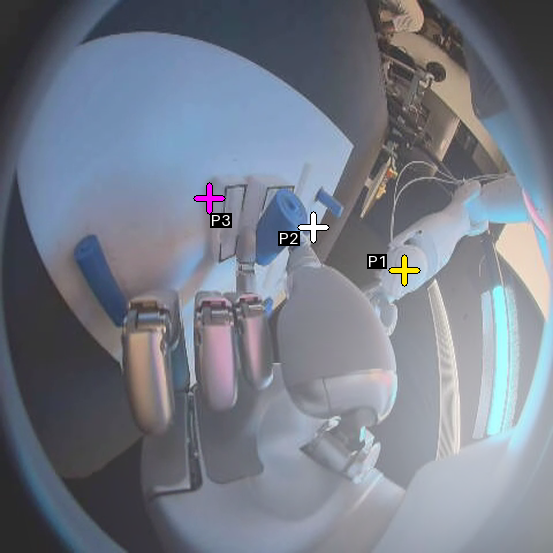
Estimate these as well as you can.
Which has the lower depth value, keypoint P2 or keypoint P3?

Keypoint P3

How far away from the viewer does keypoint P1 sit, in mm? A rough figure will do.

264 mm

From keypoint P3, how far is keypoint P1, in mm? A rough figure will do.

369 mm

